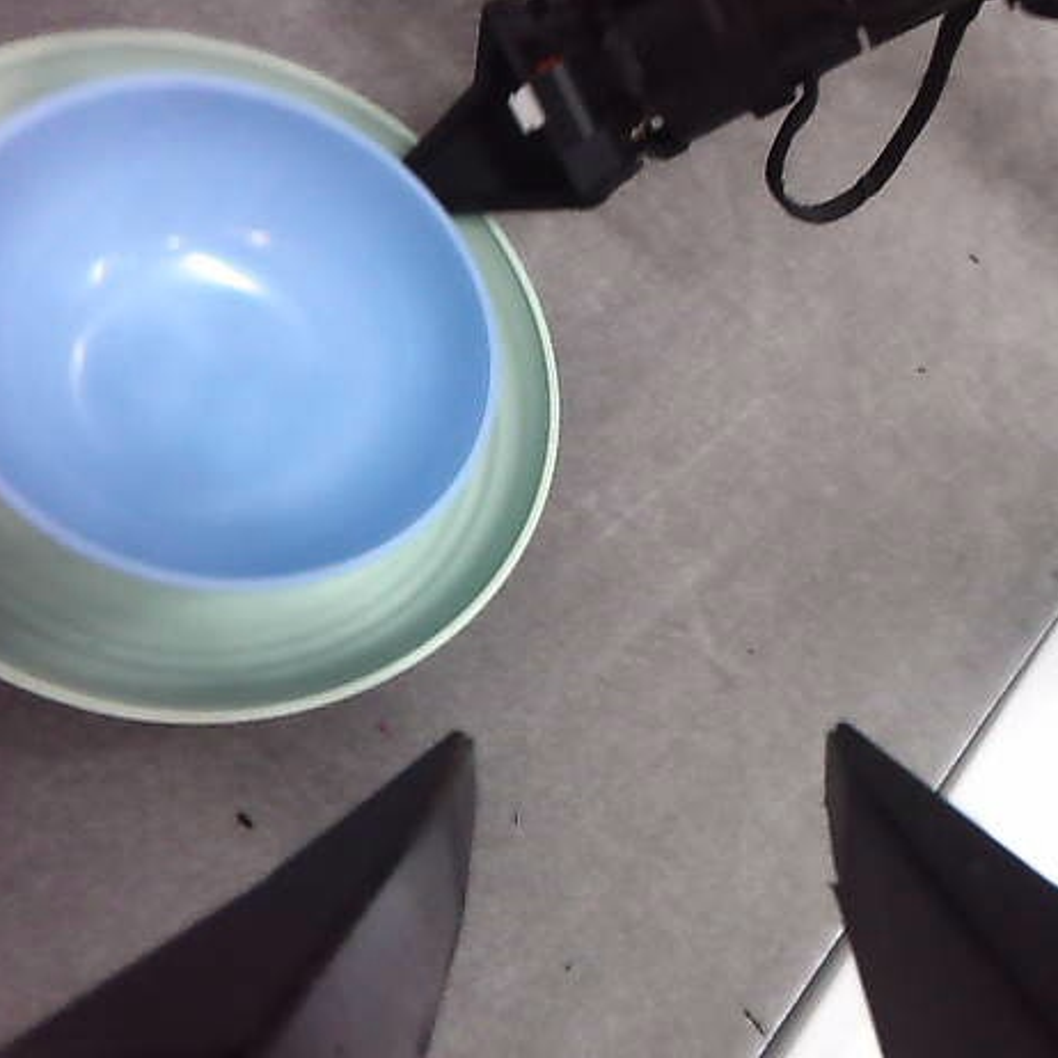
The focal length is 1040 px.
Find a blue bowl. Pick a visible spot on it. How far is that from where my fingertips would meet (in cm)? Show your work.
Where the fingertips would meet: at (661, 759), depth ≈ 12.3 cm
Blue bowl: at (202, 324), depth ≈ 29.5 cm
Ahead = object depth − fingertip depth = 29.5 − 12.3 = 17.2 cm
Right of the fingertips ≈ -12.8 cm
Down from the fingertips ≈ -8.2 cm
Straight-line distance = √(ahead² + right² + down²) = √(17.2² + (-12.8)² + (-8.2)²) = 23.0 cm
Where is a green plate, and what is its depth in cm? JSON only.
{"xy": [90, 635], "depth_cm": 25.6}
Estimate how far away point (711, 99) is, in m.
0.301
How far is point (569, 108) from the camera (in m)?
0.297
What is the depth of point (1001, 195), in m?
0.524
